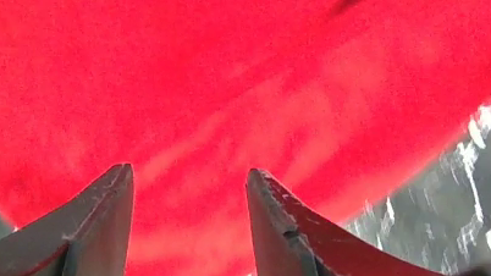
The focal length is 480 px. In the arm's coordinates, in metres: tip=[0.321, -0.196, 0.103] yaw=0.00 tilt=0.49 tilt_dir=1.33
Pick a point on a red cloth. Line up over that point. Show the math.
Red cloth: pixel (196, 1)
Going straight down, the gripper lands at: (168, 89)
Error right in the picture ≈ 0.013 m
Error up in the picture ≈ 0.042 m
Picture right, in the arm's axes = (cos(yaw), sin(yaw)) = (cos(0.00), sin(0.00)) = (1.000, 0.000)
Picture up, in the arm's axes = (-sin(yaw), cos(yaw)) = (0.000, 1.000)
Move = error right * picture right + error up * picture up = 0.013 * (1.000, 0.000) + 0.042 * (0.000, 1.000) = (0.013, 0.042) m
Target = tip + move = (0.321, -0.196) + (0.013, 0.042) = (0.334, -0.154) m
Length of the move = sqrt(0.013^2 + 0.042^2) = 0.044 m
Lined up before moving (within 0.02 m)? 0.044 >= 0.02, so no
